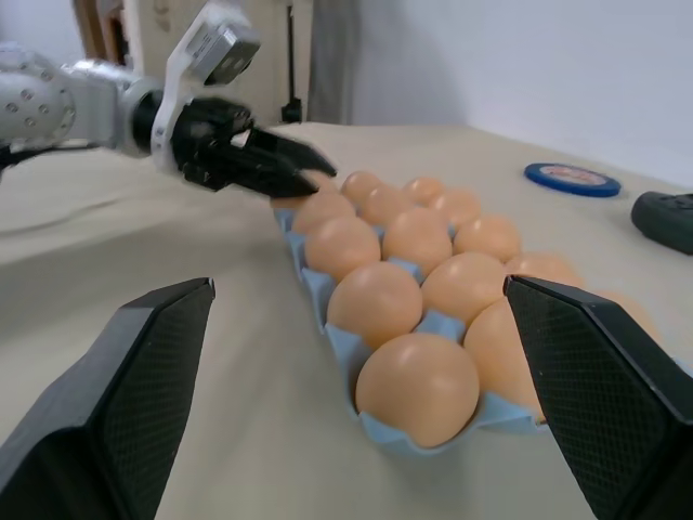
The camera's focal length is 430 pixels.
Input: Say how far the surface at (428, 452) is from the surface at (433, 398). Give it in mm. A rough figure will do.
Output: About 21 millimetres.
Input: Is the surface at (618, 411) more distant from the camera than 30 millimetres?
Output: yes
Input: Can you tell how far the surface at (428, 452) is from the camera? Give it in mm. A rough figure will do.
Output: Roughly 150 millimetres.
Input: What's the camera-distance offset of the surface at (255, 360) beyond the surface at (433, 398)? Give it in mm. A rough figure will do.
Output: 72 millimetres behind.
Input: depth from camera for the surface at (225, 40)
Give it in mm. A rough figure will do.
Output: It's 257 millimetres away.
Input: For this image, is the camera closer to the surface at (212, 112) or not, when compared with the surface at (554, 268)?
Output: no
Input: how far between the surface at (212, 112) and the surface at (255, 360)
Give it in mm. A rough figure will do.
Output: Best guess: 174 millimetres.
